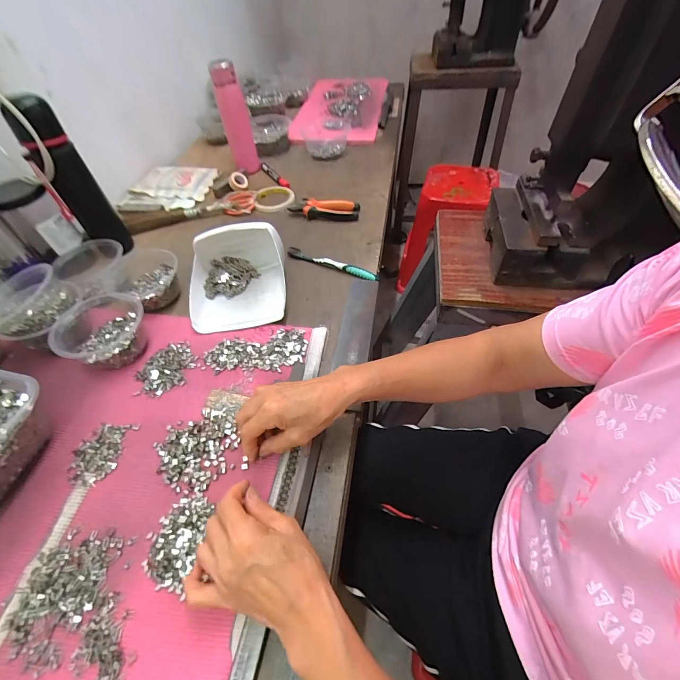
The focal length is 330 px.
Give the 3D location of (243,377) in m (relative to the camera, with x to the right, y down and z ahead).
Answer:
(-0.133, 0.052, 0.459)

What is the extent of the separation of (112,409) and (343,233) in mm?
494

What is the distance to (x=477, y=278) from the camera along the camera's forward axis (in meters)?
0.622

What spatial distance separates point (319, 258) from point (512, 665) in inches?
23.47

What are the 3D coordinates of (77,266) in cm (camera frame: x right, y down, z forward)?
(-49.6, -13.9, 63.2)

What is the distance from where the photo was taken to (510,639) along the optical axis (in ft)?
1.180

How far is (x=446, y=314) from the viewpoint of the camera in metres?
0.628

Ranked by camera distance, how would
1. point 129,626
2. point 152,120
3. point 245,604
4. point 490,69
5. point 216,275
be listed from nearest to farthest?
point 245,604 → point 129,626 → point 216,275 → point 152,120 → point 490,69

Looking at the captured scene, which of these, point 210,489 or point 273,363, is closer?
point 210,489

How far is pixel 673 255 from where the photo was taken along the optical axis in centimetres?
24.8

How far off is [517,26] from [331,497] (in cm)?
176.8

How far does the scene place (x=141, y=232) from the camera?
0.716 m

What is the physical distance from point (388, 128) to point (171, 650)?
1216 mm

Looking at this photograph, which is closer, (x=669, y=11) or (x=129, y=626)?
(x=129, y=626)

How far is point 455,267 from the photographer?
0.645m

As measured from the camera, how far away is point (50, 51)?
31.18 inches

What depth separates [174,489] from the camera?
0.369m

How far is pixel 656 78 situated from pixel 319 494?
617mm

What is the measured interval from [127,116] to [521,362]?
1.103 m

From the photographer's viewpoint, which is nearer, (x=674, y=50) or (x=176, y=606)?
(x=176, y=606)

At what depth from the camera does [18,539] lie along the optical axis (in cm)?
34.8

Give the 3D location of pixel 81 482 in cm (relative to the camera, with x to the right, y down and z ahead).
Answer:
(-29.3, 16.2, 37.8)

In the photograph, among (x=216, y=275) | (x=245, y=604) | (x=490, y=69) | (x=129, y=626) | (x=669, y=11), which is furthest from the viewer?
(x=490, y=69)
